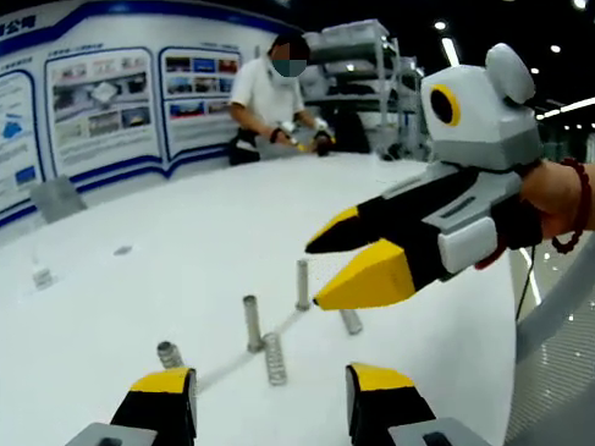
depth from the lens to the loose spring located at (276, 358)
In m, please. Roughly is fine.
about 0.2 meters
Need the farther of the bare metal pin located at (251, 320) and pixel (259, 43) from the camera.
pixel (259, 43)
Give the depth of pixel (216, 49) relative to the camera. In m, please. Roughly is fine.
about 2.2 meters
